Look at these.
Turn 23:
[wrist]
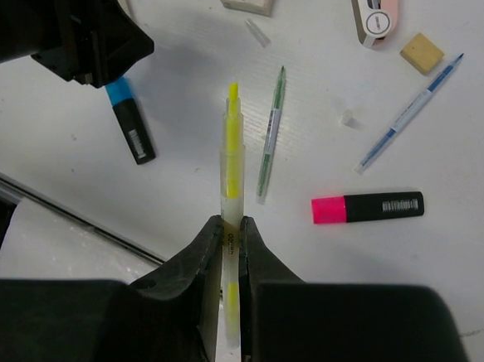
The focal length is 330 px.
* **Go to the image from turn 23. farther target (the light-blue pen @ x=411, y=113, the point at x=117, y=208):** point at x=117, y=208
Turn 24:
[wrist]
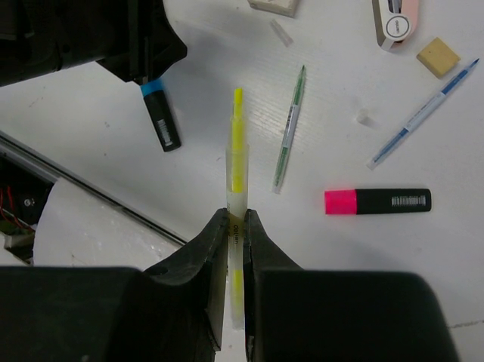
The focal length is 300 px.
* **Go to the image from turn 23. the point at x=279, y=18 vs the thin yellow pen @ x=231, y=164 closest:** thin yellow pen @ x=231, y=164
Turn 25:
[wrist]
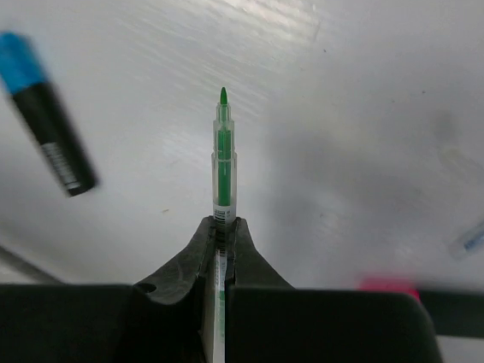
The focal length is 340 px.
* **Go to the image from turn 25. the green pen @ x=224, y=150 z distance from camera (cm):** 12.5
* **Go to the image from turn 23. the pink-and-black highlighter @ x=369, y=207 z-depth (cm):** 31.1
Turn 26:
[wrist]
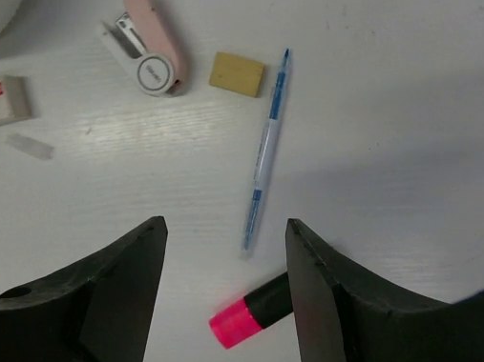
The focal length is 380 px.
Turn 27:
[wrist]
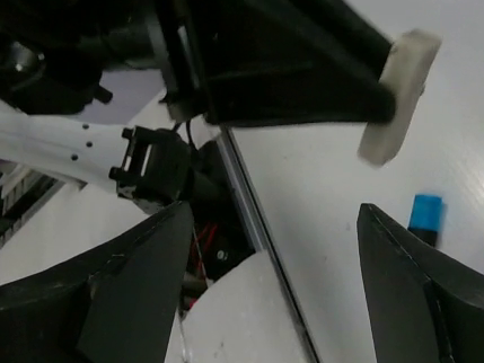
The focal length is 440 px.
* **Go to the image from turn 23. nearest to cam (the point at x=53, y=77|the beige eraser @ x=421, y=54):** beige eraser @ x=421, y=54
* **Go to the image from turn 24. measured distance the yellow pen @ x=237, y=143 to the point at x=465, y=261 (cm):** 30.2
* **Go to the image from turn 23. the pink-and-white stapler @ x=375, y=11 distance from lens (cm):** 29.8
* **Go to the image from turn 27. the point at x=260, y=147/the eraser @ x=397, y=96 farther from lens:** point at x=260, y=147
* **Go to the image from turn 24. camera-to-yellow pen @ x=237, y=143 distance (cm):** 12.5
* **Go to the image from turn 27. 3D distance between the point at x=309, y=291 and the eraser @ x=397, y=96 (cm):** 32.4
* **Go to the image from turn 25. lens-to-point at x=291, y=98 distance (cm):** 17.9
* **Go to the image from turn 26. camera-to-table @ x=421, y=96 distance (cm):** 23.8
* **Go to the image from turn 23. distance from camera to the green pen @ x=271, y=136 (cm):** 34.3
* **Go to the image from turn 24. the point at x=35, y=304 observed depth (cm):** 3.1
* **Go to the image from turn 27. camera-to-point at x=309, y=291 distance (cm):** 45.1
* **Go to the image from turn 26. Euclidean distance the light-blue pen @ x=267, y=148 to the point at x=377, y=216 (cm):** 8.8
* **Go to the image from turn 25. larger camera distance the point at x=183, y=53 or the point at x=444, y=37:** point at x=183, y=53
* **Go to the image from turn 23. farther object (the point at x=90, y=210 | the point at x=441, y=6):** point at x=90, y=210
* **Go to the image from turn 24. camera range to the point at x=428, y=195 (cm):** 29.5
